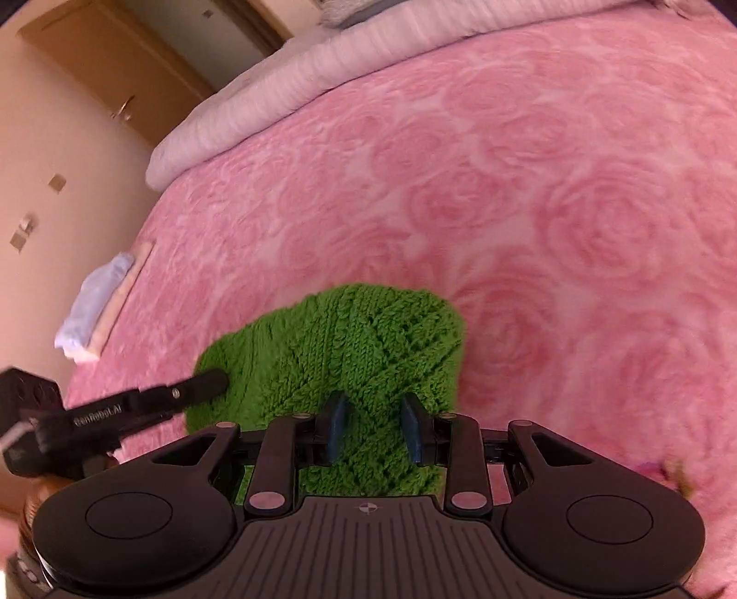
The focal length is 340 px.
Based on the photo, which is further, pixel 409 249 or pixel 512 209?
pixel 409 249

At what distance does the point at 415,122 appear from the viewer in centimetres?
38.8

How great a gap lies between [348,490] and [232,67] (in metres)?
3.699

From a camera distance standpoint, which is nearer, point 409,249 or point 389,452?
point 389,452

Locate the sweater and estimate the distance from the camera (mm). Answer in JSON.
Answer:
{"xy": [346, 341], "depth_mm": 162}

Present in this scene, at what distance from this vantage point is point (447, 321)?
0.516 ft

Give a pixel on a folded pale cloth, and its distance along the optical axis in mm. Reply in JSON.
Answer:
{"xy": [97, 304], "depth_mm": 632}

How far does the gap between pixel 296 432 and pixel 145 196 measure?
2.304 meters

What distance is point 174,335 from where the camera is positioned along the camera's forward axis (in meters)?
0.445

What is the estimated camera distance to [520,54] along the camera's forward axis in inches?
13.70

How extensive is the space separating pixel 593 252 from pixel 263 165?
22.52 inches

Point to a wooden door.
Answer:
(115,60)

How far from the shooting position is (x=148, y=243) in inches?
30.01

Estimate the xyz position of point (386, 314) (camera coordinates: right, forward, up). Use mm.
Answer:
(10, 161, 4)

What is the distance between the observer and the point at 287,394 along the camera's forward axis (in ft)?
0.535

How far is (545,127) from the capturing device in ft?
0.881

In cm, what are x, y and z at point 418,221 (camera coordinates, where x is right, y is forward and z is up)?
(4.8, 29.9, 9.0)

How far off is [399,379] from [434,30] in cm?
61.2

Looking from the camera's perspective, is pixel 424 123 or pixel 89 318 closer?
pixel 424 123

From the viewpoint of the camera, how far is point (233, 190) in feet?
1.998
